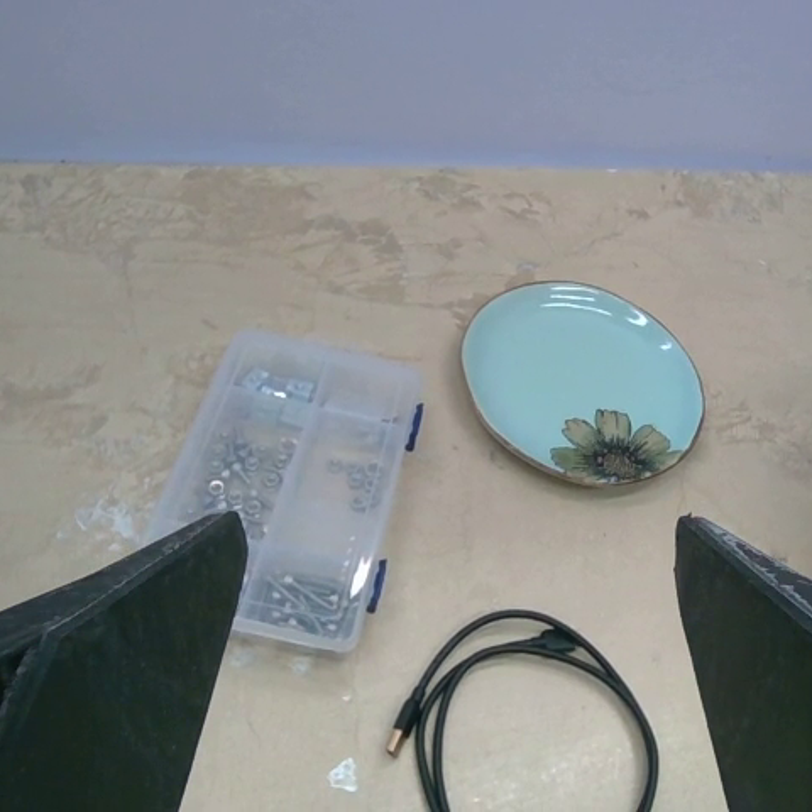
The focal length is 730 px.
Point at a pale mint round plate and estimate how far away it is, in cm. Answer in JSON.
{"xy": [581, 373], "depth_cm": 60.0}
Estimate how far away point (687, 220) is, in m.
0.760
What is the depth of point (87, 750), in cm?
9.1
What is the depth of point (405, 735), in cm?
42.0
